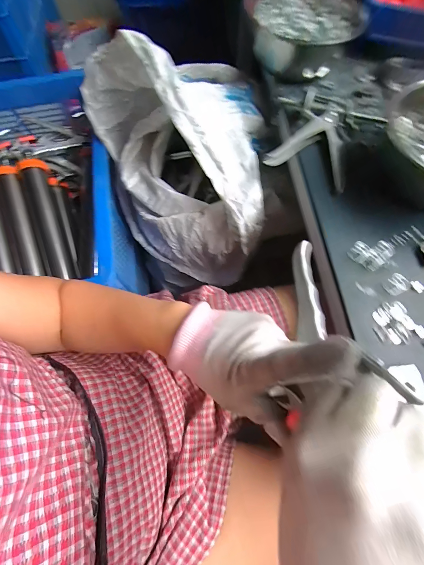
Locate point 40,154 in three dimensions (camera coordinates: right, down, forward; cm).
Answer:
(-39.1, -29.3, 60.9)

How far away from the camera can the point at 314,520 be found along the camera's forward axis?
101 mm

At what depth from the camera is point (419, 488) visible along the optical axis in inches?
3.70

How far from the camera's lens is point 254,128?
0.462 metres

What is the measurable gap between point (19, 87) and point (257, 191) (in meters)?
0.605

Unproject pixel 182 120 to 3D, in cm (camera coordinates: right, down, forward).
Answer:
(-4.4, -24.3, 40.0)

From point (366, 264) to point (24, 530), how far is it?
0.394 metres

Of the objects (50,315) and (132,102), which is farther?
(132,102)

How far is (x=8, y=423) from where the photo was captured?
0.567 feet

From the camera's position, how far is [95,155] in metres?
0.551

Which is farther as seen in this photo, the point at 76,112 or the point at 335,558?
the point at 76,112

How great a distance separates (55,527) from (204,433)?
0.599ft

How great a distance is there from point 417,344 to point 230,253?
323 millimetres

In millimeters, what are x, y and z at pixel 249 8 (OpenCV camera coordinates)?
(60, -440, 427)

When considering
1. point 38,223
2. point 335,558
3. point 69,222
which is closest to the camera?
point 335,558

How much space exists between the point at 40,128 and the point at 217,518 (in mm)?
839

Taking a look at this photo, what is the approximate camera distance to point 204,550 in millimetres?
291

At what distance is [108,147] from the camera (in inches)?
20.77

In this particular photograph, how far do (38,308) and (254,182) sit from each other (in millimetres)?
344

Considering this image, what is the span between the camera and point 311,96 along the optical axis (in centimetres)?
38.5

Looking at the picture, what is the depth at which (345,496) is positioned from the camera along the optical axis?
3.76 inches

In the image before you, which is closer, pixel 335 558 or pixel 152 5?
pixel 335 558

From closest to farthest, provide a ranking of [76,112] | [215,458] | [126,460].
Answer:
[126,460], [215,458], [76,112]
